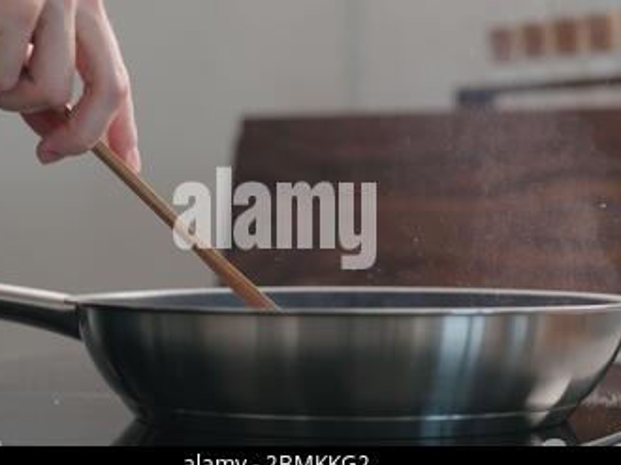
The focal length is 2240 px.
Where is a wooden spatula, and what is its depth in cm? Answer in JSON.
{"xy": [183, 232], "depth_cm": 102.2}
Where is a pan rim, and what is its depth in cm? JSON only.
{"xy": [198, 309], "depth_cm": 94.3}
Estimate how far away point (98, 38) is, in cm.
104.9
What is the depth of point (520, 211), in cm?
107.7
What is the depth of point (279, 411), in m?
0.966
